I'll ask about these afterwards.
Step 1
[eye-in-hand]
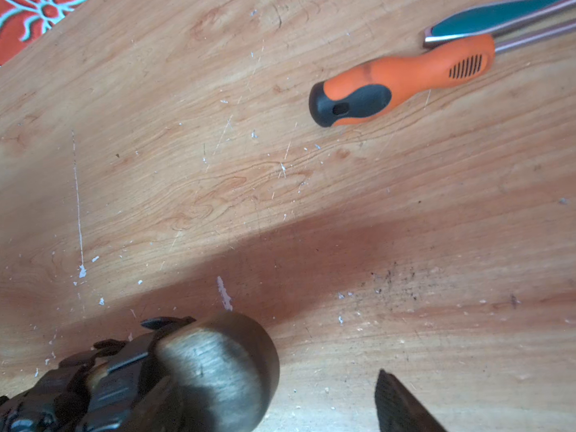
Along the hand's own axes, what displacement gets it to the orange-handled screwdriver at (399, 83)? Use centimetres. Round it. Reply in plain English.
The orange-handled screwdriver at (399, 83) is 7 centimeters right, 9 centimeters up and 13 centimeters forward.
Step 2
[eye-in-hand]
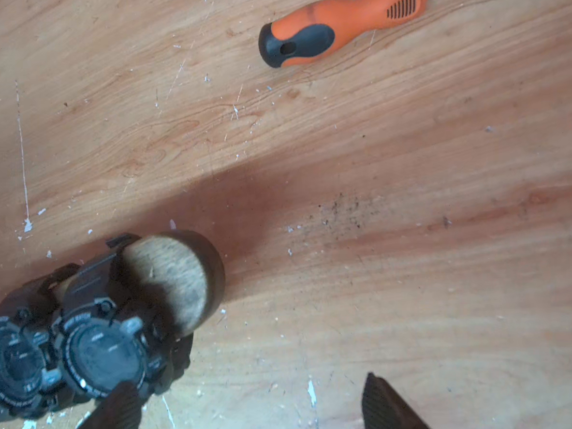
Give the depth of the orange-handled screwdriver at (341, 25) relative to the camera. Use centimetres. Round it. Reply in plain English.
22 centimeters, roughly.
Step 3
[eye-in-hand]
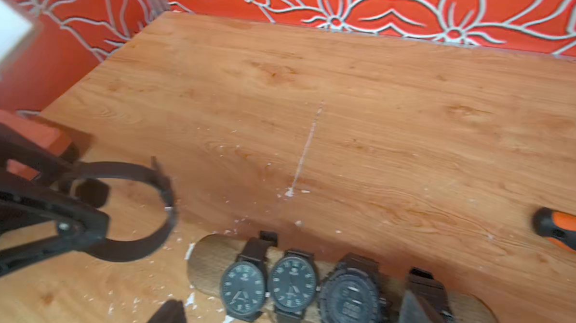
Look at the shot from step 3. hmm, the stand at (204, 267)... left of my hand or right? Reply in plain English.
Left, judging by the image.
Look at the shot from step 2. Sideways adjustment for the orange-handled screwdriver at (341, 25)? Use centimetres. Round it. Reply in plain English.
Just about 6 centimeters right.
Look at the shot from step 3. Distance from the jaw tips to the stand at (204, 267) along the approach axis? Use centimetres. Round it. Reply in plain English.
15 centimeters more.
